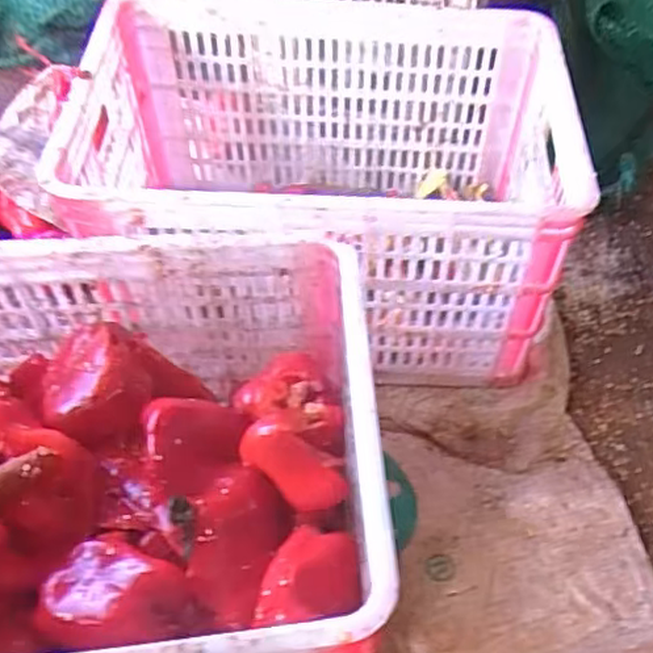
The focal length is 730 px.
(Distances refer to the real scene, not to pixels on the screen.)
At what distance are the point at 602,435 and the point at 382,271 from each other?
1.127ft

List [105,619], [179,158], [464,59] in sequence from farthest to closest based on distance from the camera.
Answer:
[179,158] → [464,59] → [105,619]

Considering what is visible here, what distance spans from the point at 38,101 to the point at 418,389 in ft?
2.43

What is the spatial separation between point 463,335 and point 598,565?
28.5 cm

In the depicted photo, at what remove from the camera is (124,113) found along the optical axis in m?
0.87

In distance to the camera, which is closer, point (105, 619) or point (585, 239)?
point (105, 619)

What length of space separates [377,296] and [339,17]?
1.139 ft

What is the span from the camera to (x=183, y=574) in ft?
1.77

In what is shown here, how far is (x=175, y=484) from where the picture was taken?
613 millimetres

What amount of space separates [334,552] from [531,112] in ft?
1.96

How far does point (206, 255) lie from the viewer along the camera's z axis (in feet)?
2.10

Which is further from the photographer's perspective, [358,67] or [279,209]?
[358,67]

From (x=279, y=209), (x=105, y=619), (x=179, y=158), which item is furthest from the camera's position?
(x=179, y=158)

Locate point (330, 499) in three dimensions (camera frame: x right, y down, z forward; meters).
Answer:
(0.004, 0.138, 0.573)

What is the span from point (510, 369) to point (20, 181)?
0.65 metres

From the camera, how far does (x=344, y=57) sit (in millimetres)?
970

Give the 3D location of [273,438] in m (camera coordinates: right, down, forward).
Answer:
(-0.040, 0.088, 0.574)

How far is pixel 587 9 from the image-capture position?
4.224 ft

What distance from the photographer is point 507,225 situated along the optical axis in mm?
677

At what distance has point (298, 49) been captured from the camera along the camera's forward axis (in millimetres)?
939

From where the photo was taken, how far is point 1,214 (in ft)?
3.21

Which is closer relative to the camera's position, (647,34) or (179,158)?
(179,158)

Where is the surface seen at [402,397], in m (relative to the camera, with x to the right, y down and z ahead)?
(0.092, 0.085, 0.862)
